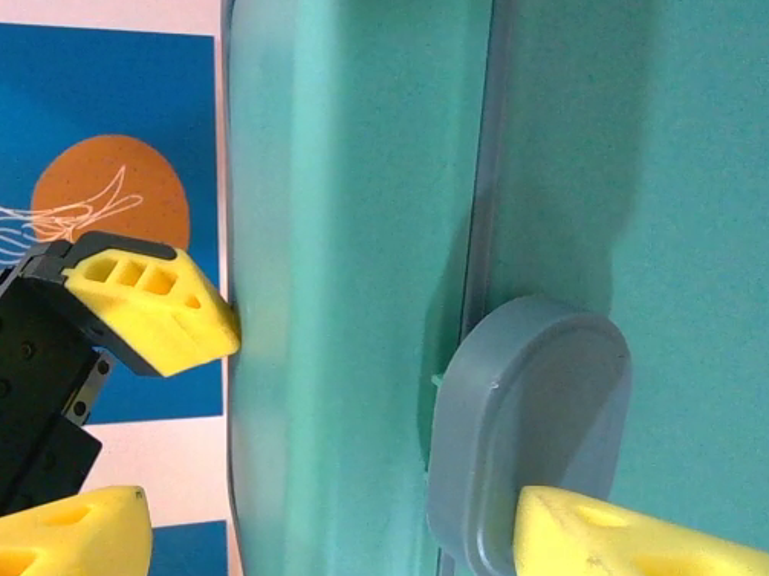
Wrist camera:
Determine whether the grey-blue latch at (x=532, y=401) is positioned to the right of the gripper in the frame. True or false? true
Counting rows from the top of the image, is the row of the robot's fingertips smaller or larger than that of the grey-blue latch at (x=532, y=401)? larger
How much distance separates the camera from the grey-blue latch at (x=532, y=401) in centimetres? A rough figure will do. about 9 centimetres
